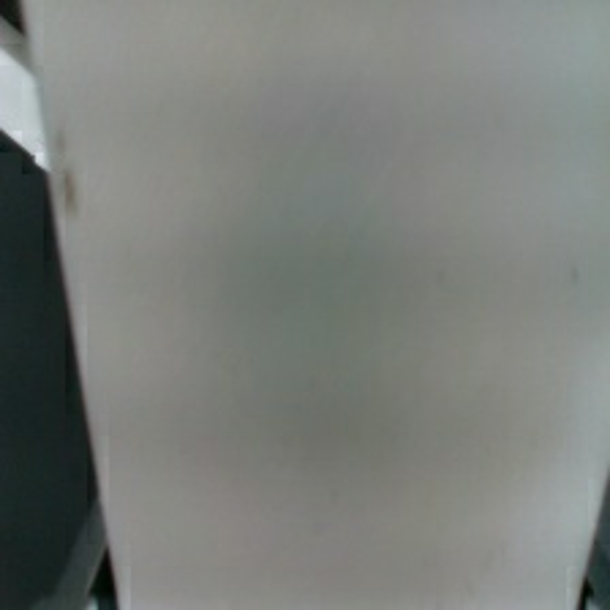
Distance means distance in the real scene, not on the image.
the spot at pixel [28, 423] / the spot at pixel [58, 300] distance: 50 mm
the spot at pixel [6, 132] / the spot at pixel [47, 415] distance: 99 mm
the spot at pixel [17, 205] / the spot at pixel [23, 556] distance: 128 mm
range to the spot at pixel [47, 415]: 257 mm
